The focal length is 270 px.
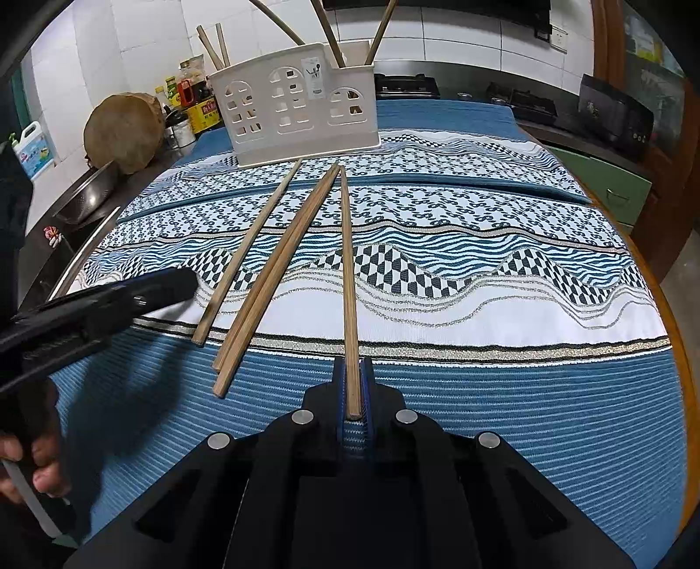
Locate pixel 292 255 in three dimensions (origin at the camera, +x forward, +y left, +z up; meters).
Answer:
(0.186, 0.040, 0.030)

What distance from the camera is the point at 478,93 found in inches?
28.35

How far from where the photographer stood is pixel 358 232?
195 millimetres

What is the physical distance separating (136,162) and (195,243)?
74.9 cm

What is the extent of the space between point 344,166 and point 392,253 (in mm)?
145

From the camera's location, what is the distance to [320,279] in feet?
0.561

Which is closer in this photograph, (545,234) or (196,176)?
(545,234)

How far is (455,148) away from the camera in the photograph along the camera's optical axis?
274 mm

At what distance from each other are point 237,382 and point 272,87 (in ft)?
0.969

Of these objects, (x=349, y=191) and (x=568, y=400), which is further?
(x=349, y=191)

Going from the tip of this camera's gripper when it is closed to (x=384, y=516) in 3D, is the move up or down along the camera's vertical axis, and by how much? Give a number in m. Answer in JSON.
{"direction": "down", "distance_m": 0.056}

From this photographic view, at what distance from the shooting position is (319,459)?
0.204 feet

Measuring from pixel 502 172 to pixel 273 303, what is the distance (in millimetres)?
259

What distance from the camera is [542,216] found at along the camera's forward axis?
187 mm

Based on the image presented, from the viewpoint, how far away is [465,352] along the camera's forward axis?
12.8cm

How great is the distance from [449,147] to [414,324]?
10.19 inches

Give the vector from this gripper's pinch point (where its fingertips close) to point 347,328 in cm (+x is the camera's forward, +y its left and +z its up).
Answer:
(1.6, 0.2, 2.0)

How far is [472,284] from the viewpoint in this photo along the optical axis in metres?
0.152

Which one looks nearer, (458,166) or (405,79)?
(458,166)

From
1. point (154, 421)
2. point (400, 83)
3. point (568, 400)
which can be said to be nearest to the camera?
point (568, 400)

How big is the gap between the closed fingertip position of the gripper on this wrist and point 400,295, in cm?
5.4

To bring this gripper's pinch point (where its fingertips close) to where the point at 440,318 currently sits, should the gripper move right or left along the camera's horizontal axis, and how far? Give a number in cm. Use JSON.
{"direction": "right", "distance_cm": 4.9}

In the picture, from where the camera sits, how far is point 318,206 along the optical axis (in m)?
0.217

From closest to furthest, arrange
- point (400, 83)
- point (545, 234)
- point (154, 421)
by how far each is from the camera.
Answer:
point (154, 421) < point (545, 234) < point (400, 83)

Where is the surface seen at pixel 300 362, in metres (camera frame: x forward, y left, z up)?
(0.137, 0.025, -0.034)

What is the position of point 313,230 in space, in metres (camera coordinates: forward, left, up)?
(0.204, 0.028, 0.052)

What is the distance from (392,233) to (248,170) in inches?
9.17
